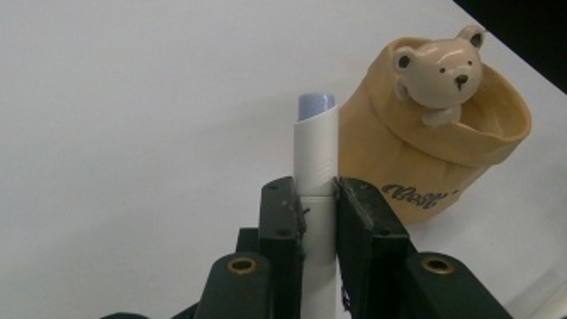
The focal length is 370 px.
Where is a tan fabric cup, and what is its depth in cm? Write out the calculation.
Position in the image: (420, 160)
Edge pixels: (363, 81), (482, 171)
Size in the image = √((482 − 363)² + (171 − 81)²) = 149 px
Real size ≈ 7.1 cm
Distance = focal length × real size / size in the image = 370 × 7.1 / 149 = 17.6 cm
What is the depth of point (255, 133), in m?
0.226
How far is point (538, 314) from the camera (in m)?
0.201
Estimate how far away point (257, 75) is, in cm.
25.8
